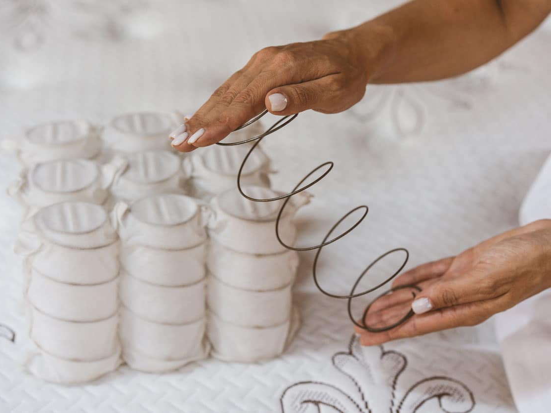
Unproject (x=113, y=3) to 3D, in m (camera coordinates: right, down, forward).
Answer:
(-0.27, -0.34, 1.02)

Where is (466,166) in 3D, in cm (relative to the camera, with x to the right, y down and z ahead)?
(28, -6, 90)

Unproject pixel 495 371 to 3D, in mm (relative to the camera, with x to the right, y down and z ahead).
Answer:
(227, 170, 628)

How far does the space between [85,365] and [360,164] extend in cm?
51

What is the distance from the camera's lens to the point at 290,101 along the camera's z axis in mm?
449

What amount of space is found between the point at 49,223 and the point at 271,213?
0.20m

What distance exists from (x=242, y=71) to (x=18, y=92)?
1.89 ft

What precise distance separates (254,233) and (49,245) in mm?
179

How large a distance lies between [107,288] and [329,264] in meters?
0.29

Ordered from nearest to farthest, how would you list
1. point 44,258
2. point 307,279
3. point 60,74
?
point 44,258 < point 307,279 < point 60,74

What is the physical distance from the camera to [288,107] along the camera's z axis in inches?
17.6

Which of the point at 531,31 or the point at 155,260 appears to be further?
the point at 531,31

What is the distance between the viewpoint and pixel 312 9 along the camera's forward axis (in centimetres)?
105

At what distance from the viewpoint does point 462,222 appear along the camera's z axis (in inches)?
32.6

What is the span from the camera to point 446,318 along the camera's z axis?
20.8 inches

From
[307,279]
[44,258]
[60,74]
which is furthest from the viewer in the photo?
[60,74]

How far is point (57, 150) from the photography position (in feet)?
2.15

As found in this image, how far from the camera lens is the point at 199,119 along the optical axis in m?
0.44

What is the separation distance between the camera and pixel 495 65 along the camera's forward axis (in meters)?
1.02

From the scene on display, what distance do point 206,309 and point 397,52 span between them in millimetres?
331

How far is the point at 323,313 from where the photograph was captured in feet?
2.19

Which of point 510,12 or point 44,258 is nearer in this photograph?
point 44,258

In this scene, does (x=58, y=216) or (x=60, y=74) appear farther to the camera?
(x=60, y=74)
